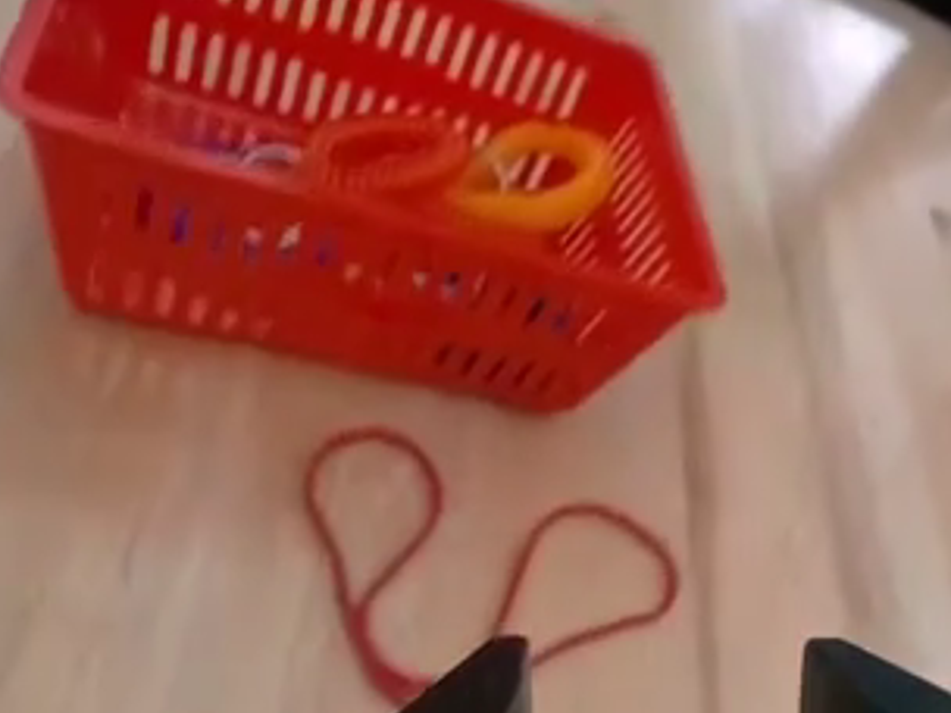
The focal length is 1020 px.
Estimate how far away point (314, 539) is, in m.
0.22
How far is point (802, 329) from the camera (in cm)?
35.4
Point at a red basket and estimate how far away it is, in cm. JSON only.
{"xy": [217, 32], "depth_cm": 26.8}
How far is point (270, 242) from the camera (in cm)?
20.8
